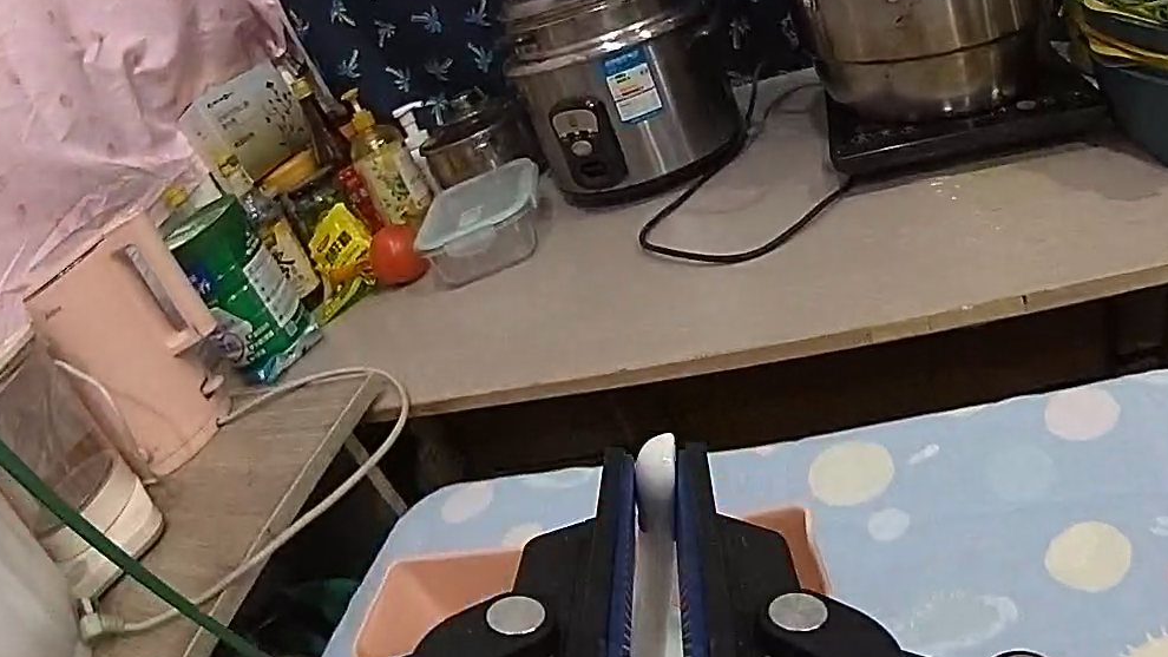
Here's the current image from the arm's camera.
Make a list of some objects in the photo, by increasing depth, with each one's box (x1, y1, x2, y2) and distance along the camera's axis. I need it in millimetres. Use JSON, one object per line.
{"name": "pink electric kettle", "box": [24, 213, 230, 477], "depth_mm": 588}
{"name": "black induction cooker", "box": [826, 57, 1109, 179], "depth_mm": 595}
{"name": "green can", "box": [163, 198, 321, 383], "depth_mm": 770}
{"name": "clear plastic container", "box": [415, 158, 538, 287], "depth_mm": 775}
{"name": "red tomato", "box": [369, 224, 428, 287], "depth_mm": 870}

